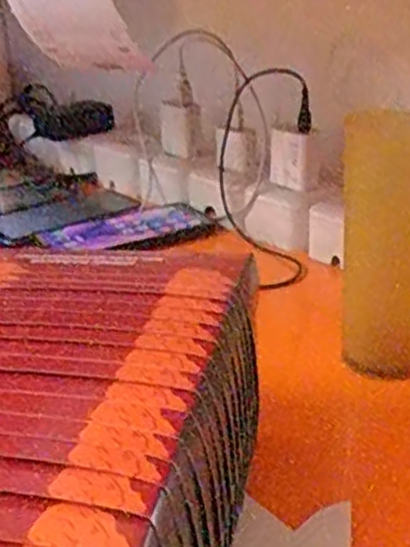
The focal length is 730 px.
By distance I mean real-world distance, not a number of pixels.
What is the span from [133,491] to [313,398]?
1.036 ft

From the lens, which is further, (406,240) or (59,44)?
(406,240)

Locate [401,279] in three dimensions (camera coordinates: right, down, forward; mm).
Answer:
(138, 4, 502)

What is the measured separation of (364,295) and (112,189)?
434mm

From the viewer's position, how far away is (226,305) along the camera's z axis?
1.086 ft

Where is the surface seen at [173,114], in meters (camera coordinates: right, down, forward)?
(-0.032, -0.170, 0.805)

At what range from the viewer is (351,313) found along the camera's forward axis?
0.51m

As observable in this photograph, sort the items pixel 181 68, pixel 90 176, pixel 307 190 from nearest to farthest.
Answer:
pixel 307 190, pixel 181 68, pixel 90 176

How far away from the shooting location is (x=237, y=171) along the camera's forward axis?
2.448ft

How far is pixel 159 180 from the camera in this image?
33.22 inches

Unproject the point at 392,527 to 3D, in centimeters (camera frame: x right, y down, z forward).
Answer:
(13.1, 17.8, 48.9)

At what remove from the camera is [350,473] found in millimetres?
502

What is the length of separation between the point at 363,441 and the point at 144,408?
29.4cm

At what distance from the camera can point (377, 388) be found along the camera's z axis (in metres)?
0.51

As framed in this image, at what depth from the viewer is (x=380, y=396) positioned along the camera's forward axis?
50.5 centimetres

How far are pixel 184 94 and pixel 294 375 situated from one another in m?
0.38

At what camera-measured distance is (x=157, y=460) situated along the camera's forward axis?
0.23 meters

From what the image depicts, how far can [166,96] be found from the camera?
31.14 inches

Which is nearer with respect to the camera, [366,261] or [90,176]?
[366,261]

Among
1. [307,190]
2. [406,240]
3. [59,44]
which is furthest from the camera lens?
[307,190]

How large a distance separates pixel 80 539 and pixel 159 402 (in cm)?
6.7

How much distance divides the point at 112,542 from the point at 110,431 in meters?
0.04
